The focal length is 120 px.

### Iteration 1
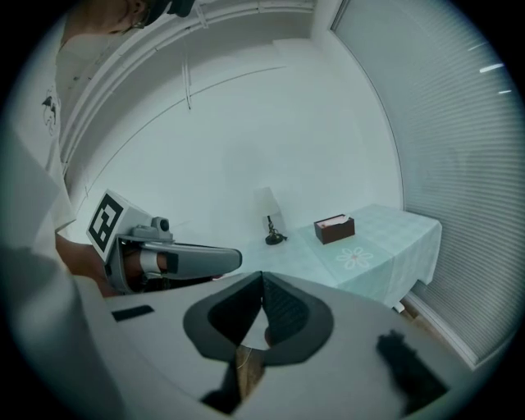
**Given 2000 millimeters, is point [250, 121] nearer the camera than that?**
yes

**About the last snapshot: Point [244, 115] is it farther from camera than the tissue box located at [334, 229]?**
yes


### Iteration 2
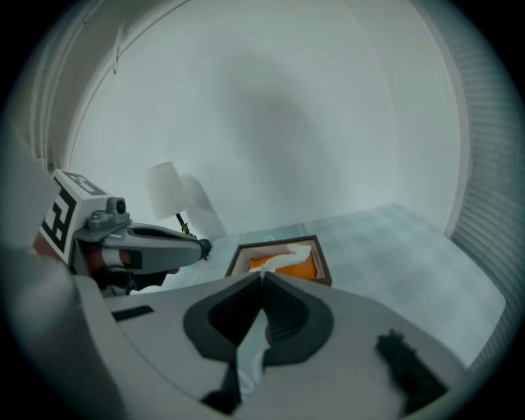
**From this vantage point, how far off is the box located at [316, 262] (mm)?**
227

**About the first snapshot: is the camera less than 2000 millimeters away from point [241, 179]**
yes


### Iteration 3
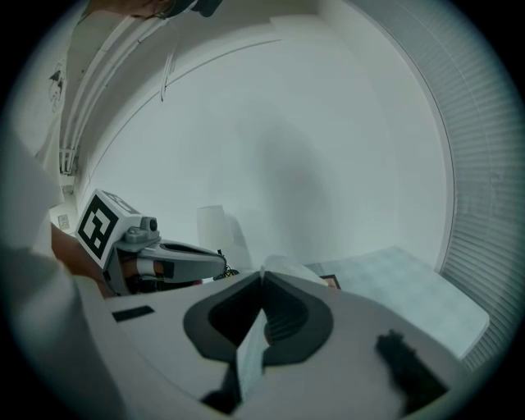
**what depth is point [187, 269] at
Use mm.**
115

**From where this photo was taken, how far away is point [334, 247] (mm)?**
547

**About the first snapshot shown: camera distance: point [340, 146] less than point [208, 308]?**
no

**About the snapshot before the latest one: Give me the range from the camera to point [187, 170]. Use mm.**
455

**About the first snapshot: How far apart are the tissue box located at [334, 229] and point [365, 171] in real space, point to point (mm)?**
688

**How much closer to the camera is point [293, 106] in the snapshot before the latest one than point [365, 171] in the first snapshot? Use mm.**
508

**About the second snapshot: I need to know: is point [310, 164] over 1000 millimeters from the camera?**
no

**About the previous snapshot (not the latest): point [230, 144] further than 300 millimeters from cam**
yes

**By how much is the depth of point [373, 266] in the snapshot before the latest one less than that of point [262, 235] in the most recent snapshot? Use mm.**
359

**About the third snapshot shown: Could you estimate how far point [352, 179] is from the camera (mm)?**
491

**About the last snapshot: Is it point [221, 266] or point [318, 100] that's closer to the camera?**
point [221, 266]

